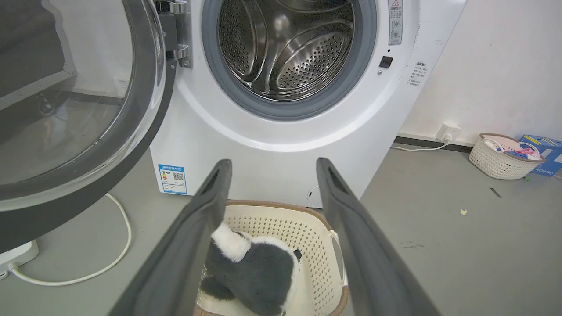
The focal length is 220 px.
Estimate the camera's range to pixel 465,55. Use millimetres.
~921mm.
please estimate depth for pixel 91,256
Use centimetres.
~48.6cm.
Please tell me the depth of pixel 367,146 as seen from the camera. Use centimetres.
~54.1cm.
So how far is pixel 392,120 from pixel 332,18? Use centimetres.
~42.2cm.
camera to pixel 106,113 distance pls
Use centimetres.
~30.0cm.
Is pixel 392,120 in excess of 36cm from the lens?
Yes.
